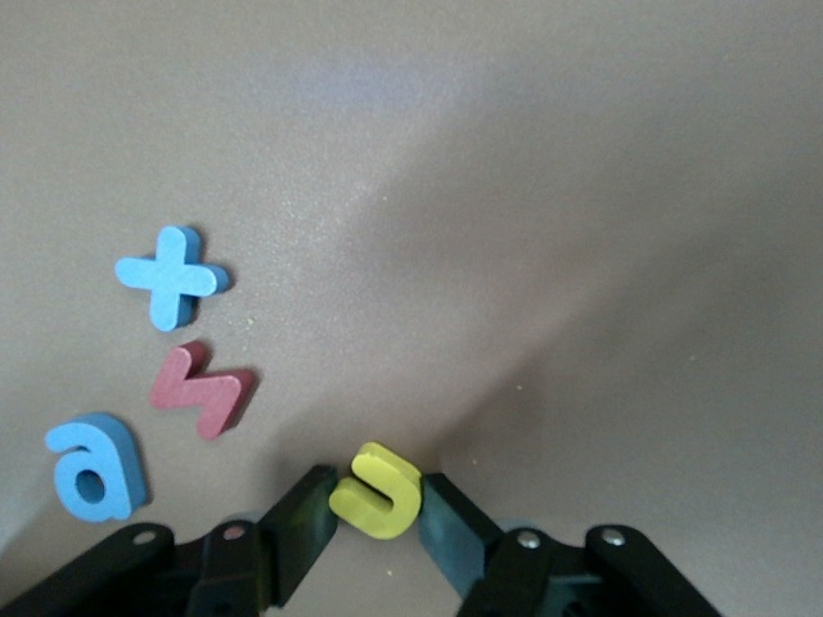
- Turn the image a quarter turn anticlockwise: which of the blue letter or the blue cross is then nearer the right-hand edge?
- the blue letter
- Does a band rising from the image's bottom edge touch the blue letter before it touches the blue cross?
- yes
